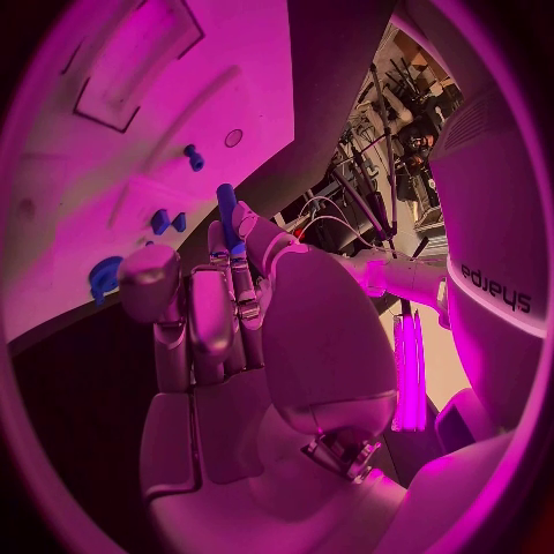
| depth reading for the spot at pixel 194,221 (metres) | 0.243 |
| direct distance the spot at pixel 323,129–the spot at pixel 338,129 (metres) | 0.063 |
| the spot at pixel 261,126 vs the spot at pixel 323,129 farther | spot at pixel 323,129 |
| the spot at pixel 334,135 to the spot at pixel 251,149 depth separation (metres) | 0.104 |
